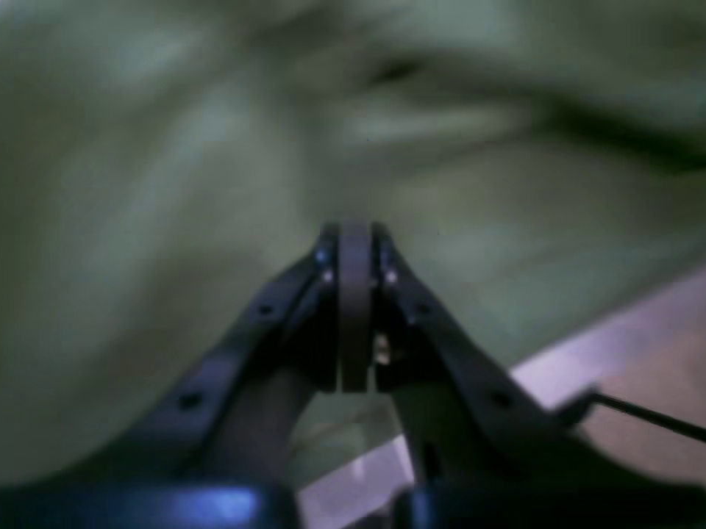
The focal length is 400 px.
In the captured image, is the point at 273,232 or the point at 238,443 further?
the point at 273,232

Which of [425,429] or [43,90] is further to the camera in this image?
[43,90]

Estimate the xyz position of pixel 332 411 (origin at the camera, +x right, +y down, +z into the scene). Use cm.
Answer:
(-0.8, 5.6, 15.1)

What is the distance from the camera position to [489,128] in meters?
0.17

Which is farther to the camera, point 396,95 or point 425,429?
point 396,95

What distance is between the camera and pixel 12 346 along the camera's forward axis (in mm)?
143

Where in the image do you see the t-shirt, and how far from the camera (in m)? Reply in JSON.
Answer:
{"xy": [183, 183], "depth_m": 0.156}

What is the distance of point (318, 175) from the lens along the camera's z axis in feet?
0.55

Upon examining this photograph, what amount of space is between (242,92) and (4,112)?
8.9 cm

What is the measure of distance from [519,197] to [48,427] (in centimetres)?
20.2

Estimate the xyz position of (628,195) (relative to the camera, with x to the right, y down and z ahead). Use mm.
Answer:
(118, -30, 171)

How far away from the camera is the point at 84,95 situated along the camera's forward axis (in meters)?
0.15

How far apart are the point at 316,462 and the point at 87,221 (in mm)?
124

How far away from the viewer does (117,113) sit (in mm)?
155

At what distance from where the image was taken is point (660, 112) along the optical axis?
6.89 inches

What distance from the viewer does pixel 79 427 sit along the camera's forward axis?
0.462 ft

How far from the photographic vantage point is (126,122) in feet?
0.51

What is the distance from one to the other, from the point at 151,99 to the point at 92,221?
53 millimetres
